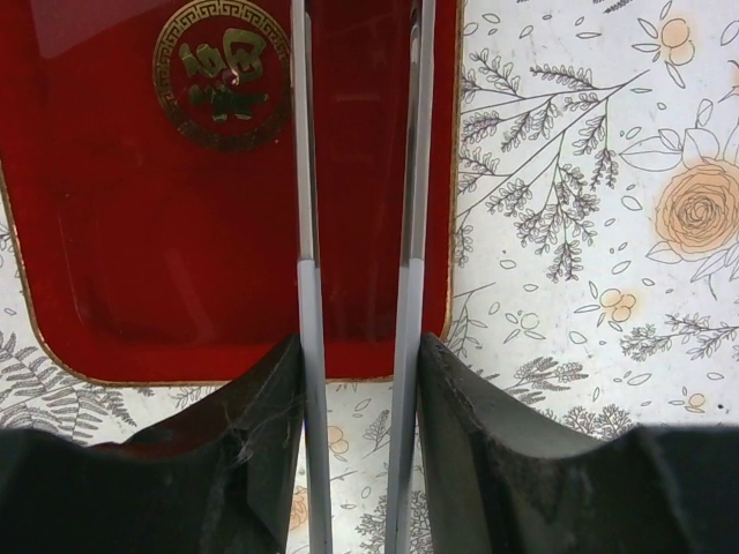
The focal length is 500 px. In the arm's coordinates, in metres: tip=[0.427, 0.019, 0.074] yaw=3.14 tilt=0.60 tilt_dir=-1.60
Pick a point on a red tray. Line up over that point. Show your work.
Red tray: pixel (148, 178)
Where the gripper would land: (358, 283)
Error right in the image: about -0.085 m
Error up in the image: about 0.045 m
Image right, in the arm's axes = (cos(yaw), sin(yaw)) = (cos(3.14), sin(3.14)) = (-1.000, 0.002)
Image up, in the arm's axes = (-sin(yaw), cos(yaw)) = (-0.002, -1.000)
Move = error right * image right + error up * image up = -0.085 * (-1.000, 0.002) + 0.045 * (-0.002, -1.000) = (0.085, -0.045) m
Target = tip + move = (0.427, 0.019) + (0.085, -0.045) = (0.512, -0.026) m
Length of the move = sqrt(0.085^2 + (-0.045)^2) = 0.096 m
Lined up already (within 0.02 m)? 0.096 >= 0.02, so no
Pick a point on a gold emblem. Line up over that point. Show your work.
Gold emblem: pixel (223, 45)
Where the gripper would land: (358, 283)
Error right in the image: about -0.050 m
Error up in the image: about 0.093 m
Image right, in the arm's axes = (cos(yaw), sin(yaw)) = (cos(3.14), sin(3.14)) = (-1.000, 0.002)
Image up, in the arm's axes = (-sin(yaw), cos(yaw)) = (-0.002, -1.000)
Move = error right * image right + error up * image up = -0.050 * (-1.000, 0.002) + 0.093 * (-0.002, -1.000) = (0.050, -0.093) m
Target = tip + move = (0.427, 0.019) + (0.050, -0.093) = (0.477, -0.074) m
Length of the move = sqrt(0.050^2 + (-0.093)^2) = 0.106 m
Lined up already (within 0.02 m)? 0.106 >= 0.02, so no
